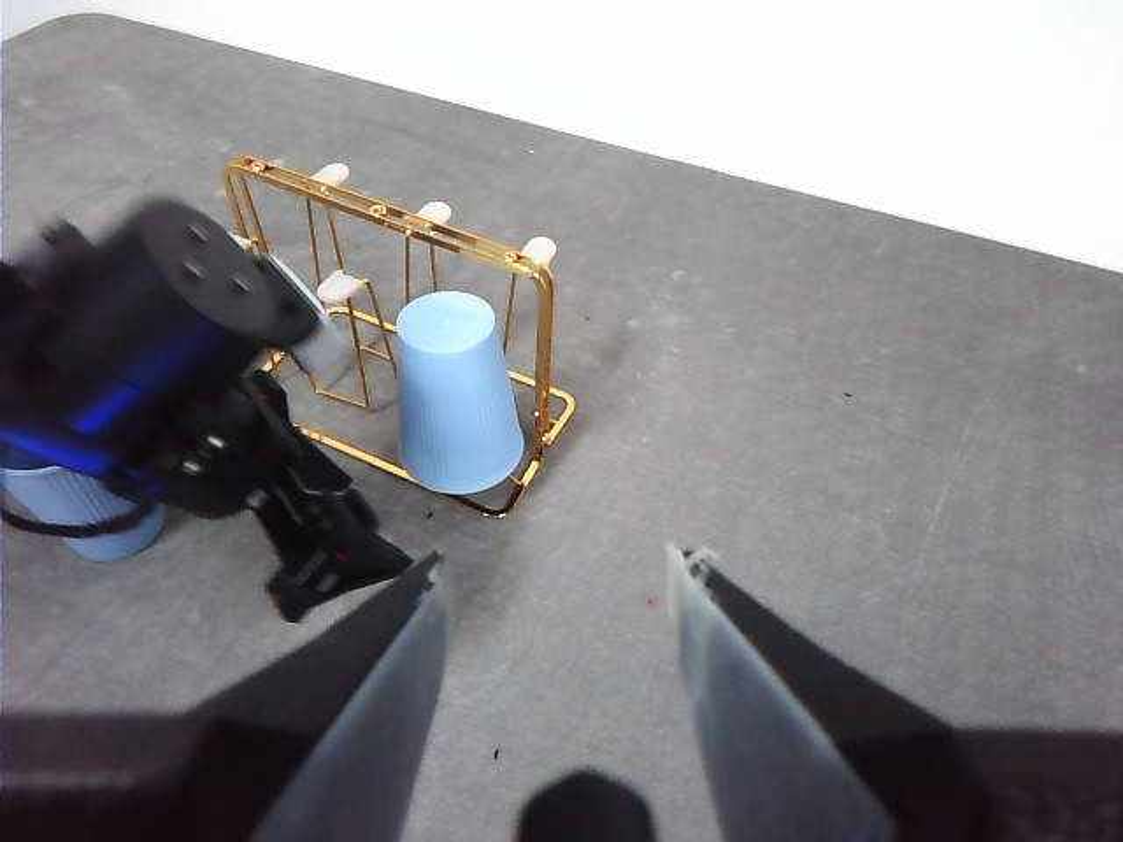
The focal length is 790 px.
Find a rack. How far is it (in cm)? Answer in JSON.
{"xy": [283, 176], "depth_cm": 50.9}
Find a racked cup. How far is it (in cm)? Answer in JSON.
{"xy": [458, 395], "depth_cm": 44.5}
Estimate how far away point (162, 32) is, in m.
0.939
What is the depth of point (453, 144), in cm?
82.8
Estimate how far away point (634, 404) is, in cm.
60.9
